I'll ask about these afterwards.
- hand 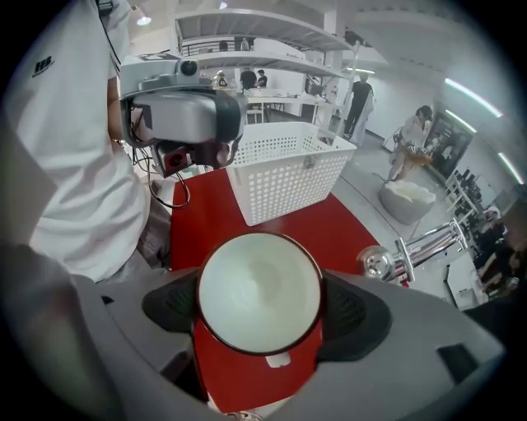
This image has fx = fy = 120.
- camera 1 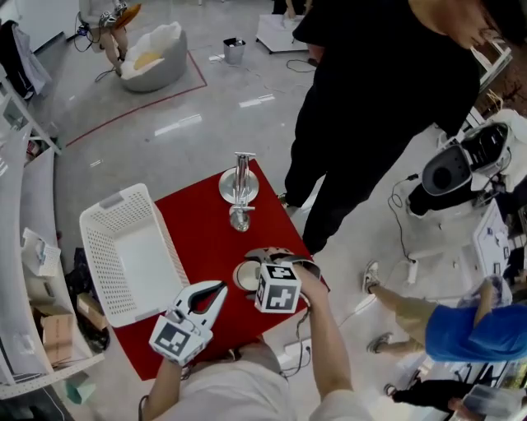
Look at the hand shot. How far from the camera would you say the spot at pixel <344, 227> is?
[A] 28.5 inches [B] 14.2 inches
B

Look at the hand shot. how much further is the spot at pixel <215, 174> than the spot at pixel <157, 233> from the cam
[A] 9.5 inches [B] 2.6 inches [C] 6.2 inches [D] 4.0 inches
A

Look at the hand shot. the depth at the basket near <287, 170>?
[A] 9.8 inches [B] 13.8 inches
A

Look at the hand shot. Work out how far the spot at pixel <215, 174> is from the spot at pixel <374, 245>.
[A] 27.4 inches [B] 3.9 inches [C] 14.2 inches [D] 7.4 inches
A

